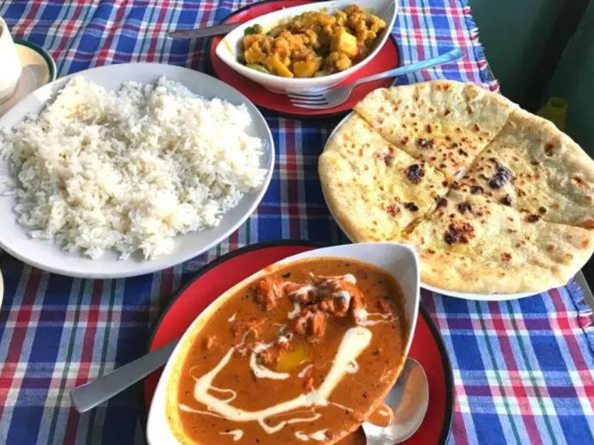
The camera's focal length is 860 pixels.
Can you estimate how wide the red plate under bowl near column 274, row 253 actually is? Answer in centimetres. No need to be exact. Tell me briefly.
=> 21 cm, roughly.
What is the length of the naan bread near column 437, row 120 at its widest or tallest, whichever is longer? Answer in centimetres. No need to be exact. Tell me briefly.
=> Maybe 14 cm.
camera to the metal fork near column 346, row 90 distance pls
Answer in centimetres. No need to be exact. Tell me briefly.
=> Roughly 83 cm from the viewpoint.
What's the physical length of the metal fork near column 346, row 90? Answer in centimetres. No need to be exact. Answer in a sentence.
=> My estimate is 17 cm.
